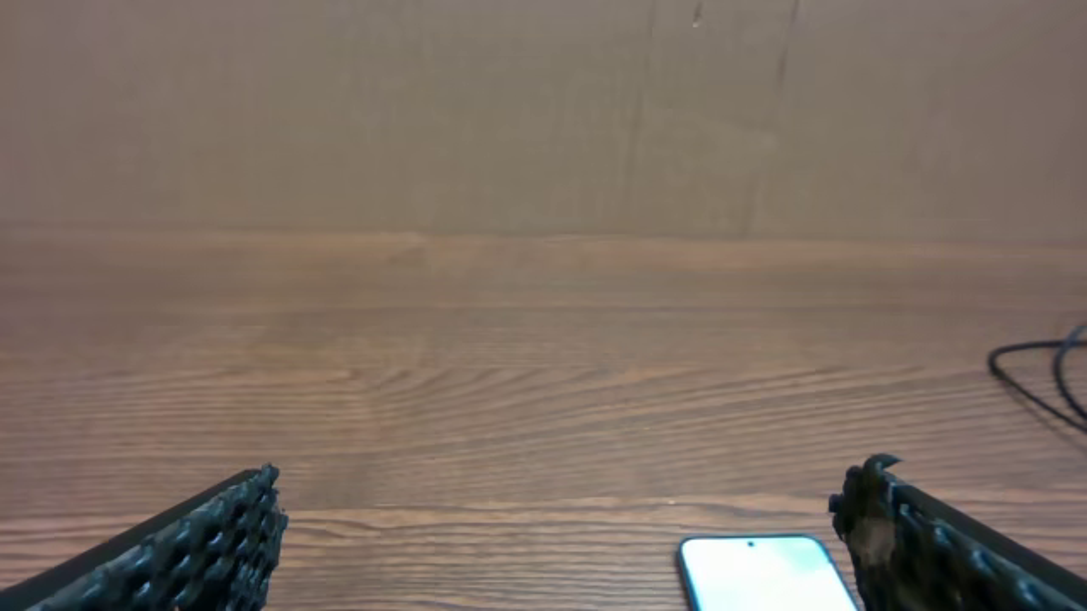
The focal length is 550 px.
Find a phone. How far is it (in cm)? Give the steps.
Location: (771, 571)
Endpoints: (683, 572), (838, 572)
Span in the image = 838 - 683 = 155 px
True span ≈ 7.5 cm
Depth = focal length · true span / span in the image = 550 · 7.5 / 155 = 26.6 cm
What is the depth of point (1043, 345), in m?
0.470
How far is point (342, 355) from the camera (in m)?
0.406
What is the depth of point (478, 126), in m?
0.566
